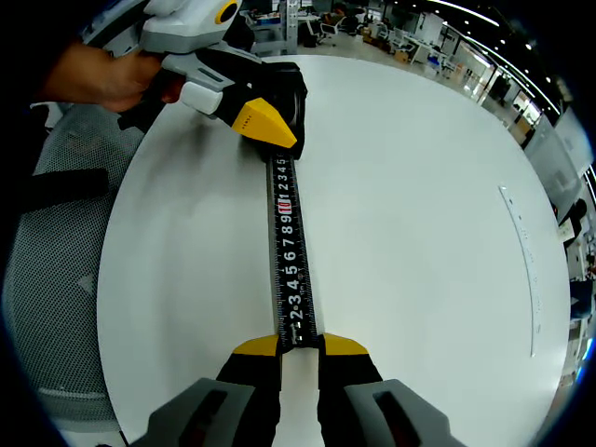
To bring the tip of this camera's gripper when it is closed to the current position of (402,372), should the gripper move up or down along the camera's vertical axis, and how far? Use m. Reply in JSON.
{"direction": "down", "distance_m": 0.047}

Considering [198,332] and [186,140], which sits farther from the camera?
[186,140]

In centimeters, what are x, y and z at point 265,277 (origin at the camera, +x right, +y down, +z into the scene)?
(-2.5, 3.0, 14.2)

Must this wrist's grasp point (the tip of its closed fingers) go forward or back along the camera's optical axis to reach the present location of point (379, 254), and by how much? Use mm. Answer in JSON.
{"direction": "forward", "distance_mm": 24}

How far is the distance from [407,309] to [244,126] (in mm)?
196

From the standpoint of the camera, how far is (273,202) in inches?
5.57

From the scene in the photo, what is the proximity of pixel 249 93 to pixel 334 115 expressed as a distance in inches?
4.99

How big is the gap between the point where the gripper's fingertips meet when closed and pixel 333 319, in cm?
2.1

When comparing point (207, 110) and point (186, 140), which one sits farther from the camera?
point (186, 140)

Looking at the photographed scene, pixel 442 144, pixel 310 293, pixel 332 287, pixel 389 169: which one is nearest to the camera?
pixel 310 293

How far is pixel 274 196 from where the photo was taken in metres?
0.144

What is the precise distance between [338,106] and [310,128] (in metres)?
0.069

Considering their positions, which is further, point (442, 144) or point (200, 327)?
point (442, 144)

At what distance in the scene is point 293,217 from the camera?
138 mm

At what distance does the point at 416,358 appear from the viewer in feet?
0.389

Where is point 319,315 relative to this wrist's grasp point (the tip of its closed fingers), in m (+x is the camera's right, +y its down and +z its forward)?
(0.010, -0.006, 0.007)

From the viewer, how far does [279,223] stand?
13.4cm

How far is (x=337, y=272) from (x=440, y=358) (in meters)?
0.129

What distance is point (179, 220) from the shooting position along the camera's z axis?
6.17 inches

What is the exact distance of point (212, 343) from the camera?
0.122 metres

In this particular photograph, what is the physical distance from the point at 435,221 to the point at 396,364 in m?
0.138

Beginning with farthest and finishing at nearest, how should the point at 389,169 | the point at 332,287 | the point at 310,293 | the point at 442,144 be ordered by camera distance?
the point at 442,144 → the point at 389,169 → the point at 332,287 → the point at 310,293

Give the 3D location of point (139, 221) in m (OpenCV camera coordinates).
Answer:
(-0.169, -0.017, 0.156)

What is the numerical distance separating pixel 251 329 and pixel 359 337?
0.079 metres

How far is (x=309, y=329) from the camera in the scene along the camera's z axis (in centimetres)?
10.8

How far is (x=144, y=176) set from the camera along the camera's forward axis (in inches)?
7.00

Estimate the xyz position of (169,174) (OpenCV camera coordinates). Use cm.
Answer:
(-14.5, -7.0, 17.7)
